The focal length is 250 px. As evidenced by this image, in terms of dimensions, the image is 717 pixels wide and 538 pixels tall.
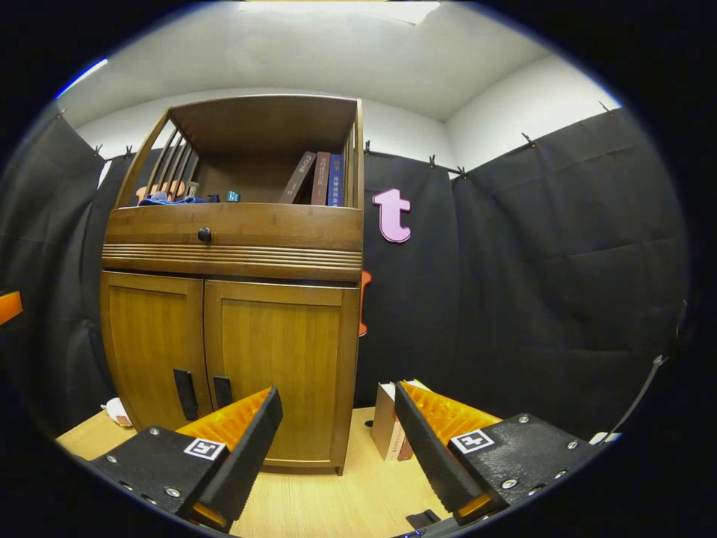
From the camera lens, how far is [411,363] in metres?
1.088

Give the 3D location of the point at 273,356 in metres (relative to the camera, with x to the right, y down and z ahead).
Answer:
(-0.158, 0.191, 0.406)

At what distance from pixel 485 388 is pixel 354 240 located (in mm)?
1049

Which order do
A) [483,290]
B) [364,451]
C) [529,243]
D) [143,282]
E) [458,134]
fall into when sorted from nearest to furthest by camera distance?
1. [143,282]
2. [364,451]
3. [529,243]
4. [483,290]
5. [458,134]

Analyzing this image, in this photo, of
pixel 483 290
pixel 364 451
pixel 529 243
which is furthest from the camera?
pixel 483 290

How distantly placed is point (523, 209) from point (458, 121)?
2029 mm

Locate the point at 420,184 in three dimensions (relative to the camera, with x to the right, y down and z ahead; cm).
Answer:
(37.0, -55.2, 127.1)

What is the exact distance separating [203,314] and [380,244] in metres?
0.871

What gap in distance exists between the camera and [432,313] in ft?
3.780

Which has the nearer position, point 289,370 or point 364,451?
point 289,370

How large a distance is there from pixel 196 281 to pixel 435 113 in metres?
3.128

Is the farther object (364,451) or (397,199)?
(397,199)

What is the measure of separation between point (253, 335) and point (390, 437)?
1.632 feet

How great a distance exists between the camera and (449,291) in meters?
1.204

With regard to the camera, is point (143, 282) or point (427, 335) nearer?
point (143, 282)

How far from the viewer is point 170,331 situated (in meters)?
0.346

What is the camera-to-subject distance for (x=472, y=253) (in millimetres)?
1227

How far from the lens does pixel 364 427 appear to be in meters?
0.778

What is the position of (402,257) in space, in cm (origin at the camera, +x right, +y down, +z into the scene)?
(21.3, -6.4, 114.1)

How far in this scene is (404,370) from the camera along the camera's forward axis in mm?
1074

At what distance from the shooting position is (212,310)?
37.8cm

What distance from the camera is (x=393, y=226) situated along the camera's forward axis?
1.147 meters

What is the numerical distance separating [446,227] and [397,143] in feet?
4.501
